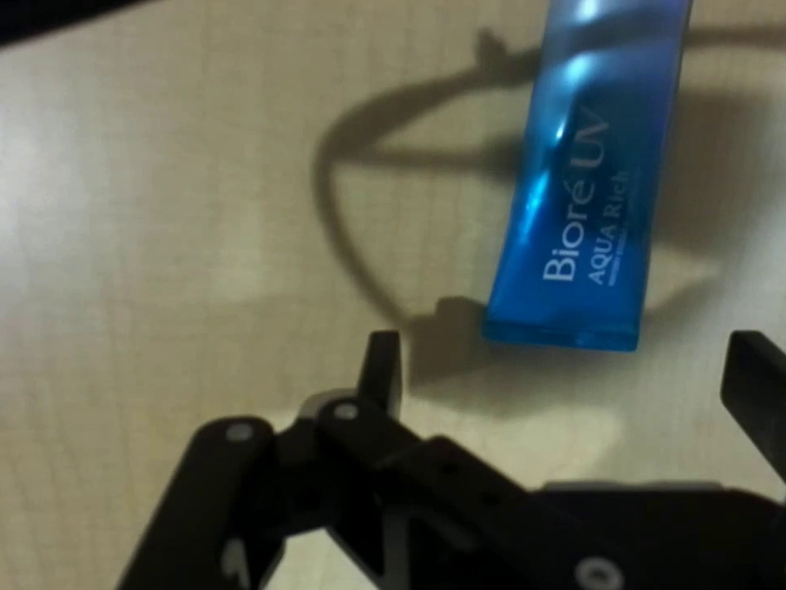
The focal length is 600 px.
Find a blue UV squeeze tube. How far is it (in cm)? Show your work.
Location: (571, 267)
Edges: (523, 159), (658, 180)
Size in the image = sqrt((658 - 523)**2 + (180 - 159)**2) = 137 px
True size ~ 4.2 cm
Depth = focal length * true size / size in the image = 600 * 4.2 / 137 = 18.4 cm
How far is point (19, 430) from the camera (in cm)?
18.1
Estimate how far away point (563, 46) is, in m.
0.175
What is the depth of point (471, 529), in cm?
8.0
